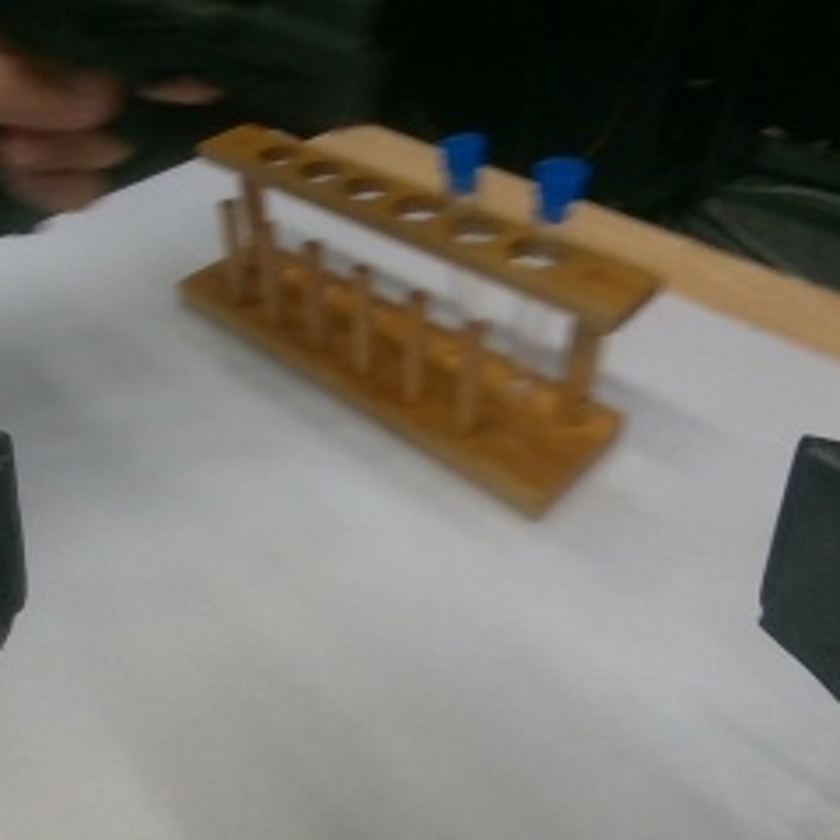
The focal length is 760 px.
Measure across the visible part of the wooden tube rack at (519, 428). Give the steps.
Real size ≈ 19.1 cm
Opposite edges: (225, 248), (589, 393)
Size in pixels = √((589 − 225)² + (393 − 248)²) = 392 px
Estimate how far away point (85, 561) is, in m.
0.31
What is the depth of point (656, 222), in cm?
165.1
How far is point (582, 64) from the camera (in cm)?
139.8
